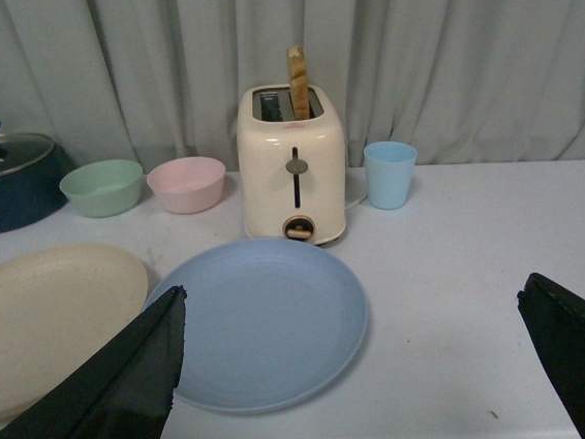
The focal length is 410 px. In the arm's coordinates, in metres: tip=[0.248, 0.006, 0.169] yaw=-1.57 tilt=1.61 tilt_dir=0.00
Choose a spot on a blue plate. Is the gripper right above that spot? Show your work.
Blue plate: pixel (263, 320)
Spot straight below the gripper: below the picture
Gap right in the picture ≈ -0.058 m
Gap up in the picture ≈ 0.244 m
Picture right, in the arm's axes = (cos(yaw), sin(yaw)) = (cos(-1.57), sin(-1.57)) = (0.001, -1.000)
Picture up, in the arm's axes = (-sin(yaw), cos(yaw)) = (1.000, 0.001)
Move = gap right × picture right + gap up × picture up = -0.058 × (0.001, -1.000) + 0.244 × (1.000, 0.001) = (0.244, 0.058) m
Goal = tip + move = (0.248, 0.006) + (0.244, 0.058) = (0.492, 0.064) m
Distance to move = √(0.244² + 0.058²) = 0.251 m
Lined up (within 0.02 m)? 0.251 ≥ 0.02, so no
